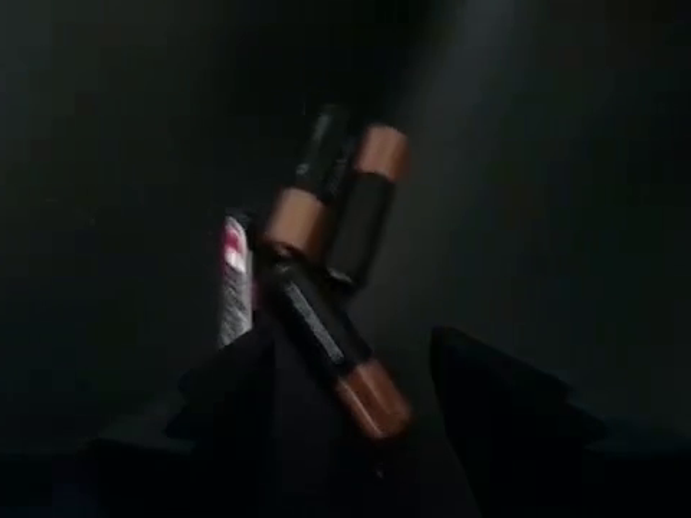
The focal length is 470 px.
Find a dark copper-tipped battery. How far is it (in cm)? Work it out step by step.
Pixel: (336, 351)
Edge pixels: (272, 266), (397, 435)
Apparent span = sqrt((397 - 272)^2 + (435 - 266)^2) = 210 px
Real span: about 5.5 cm
Depth = focal length * real span / apparent span = 470 * 5.5 / 210 = 12.3 cm
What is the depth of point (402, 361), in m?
0.131
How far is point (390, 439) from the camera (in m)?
0.121
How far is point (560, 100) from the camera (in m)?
0.167
